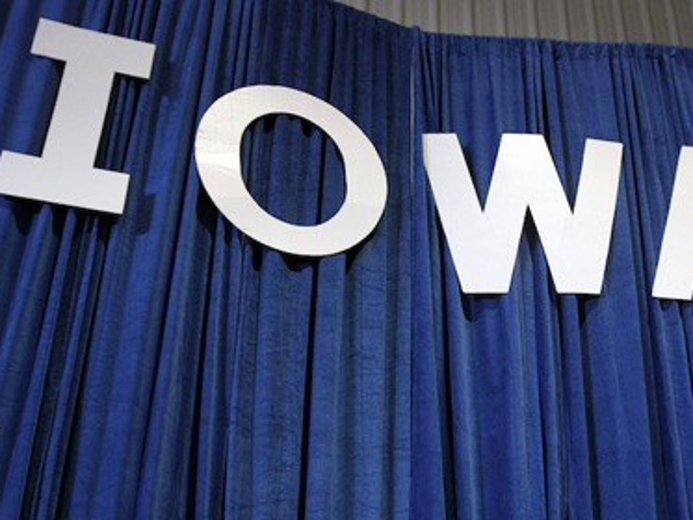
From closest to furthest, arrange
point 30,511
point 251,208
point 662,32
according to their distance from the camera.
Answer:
point 30,511 < point 251,208 < point 662,32

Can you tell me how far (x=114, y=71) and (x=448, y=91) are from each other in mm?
1000

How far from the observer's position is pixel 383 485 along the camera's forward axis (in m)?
1.76

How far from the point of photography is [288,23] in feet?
7.24

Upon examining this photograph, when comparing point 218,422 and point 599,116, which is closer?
point 218,422

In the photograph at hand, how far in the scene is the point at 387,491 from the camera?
1765 mm

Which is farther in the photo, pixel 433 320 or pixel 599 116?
pixel 599 116

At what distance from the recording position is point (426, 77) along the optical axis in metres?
2.35

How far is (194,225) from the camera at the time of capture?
1.85 meters

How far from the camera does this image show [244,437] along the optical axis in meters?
1.71

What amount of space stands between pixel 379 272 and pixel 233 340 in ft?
1.39

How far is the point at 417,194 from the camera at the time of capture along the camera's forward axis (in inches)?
84.0

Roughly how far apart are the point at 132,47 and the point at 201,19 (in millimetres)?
219

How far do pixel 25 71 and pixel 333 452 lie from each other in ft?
3.82

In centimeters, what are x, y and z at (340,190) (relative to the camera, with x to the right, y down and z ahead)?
(-1, -19, 204)

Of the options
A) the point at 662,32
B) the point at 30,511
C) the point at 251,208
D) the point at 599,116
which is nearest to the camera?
the point at 30,511

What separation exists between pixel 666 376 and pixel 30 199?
64.1 inches

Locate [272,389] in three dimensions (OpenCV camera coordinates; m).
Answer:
(-0.17, 0.29, 1.75)

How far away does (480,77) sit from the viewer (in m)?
2.39

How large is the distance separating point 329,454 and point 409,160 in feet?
2.89

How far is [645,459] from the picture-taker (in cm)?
187

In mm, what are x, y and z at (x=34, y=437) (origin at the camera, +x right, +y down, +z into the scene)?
(-628, 357, 1553)

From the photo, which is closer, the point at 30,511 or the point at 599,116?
the point at 30,511
